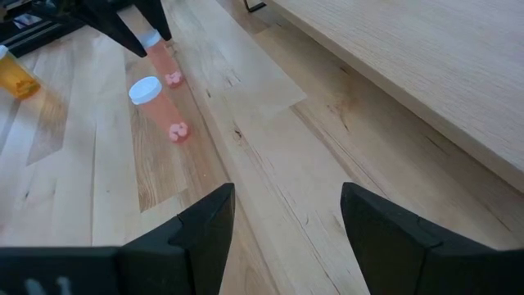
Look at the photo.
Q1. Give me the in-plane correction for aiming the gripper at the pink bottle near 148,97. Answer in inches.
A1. 4.2 inches to the left, 0.7 inches up

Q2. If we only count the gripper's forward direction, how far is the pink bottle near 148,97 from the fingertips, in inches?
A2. 4.8 inches

